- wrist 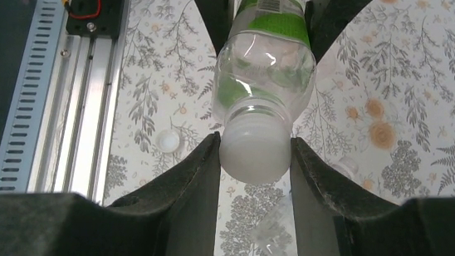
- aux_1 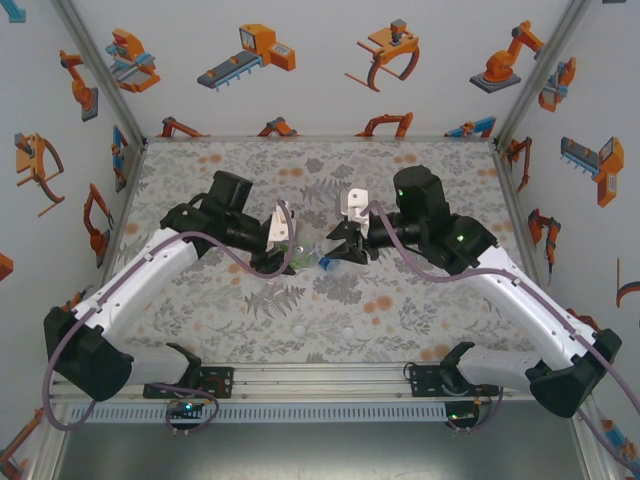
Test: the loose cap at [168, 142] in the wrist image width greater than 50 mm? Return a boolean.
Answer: false
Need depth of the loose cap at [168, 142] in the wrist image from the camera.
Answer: around 430 mm
